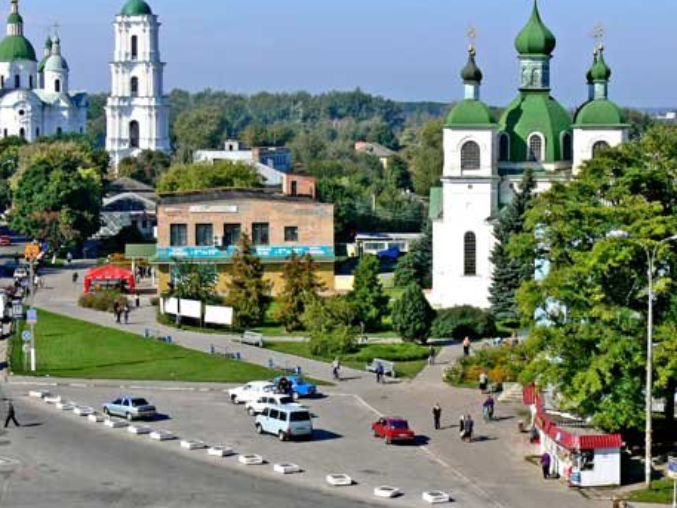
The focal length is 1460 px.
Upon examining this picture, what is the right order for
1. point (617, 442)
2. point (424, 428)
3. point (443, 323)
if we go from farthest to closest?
point (443, 323) → point (424, 428) → point (617, 442)

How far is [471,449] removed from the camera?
1782 inches

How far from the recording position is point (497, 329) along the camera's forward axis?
6976cm

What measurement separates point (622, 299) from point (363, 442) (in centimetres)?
930

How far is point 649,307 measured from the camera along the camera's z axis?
39384 millimetres

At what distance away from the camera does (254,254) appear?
7770cm

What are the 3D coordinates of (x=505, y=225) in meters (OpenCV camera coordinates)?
(8.51, -1.43, 74.44)

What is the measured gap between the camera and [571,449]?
4036 centimetres

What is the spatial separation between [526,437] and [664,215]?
8.39 meters

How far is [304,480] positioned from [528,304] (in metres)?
9.23

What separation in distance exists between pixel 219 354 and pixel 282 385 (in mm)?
10785

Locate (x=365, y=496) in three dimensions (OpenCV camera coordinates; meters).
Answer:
(0.70, 6.41, 38.66)

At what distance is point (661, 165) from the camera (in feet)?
150

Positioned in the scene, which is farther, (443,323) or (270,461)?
(443,323)

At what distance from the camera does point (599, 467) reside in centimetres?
4028

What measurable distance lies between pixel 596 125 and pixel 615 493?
1589 inches

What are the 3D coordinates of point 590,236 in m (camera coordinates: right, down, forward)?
(7.63, -0.54, 44.40)

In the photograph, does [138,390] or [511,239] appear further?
[138,390]

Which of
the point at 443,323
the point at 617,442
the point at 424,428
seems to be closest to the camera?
the point at 617,442

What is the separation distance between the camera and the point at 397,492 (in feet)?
128

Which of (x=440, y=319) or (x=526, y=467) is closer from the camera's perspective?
(x=526, y=467)

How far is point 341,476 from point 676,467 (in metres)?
9.09

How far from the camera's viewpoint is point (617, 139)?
77.7 m
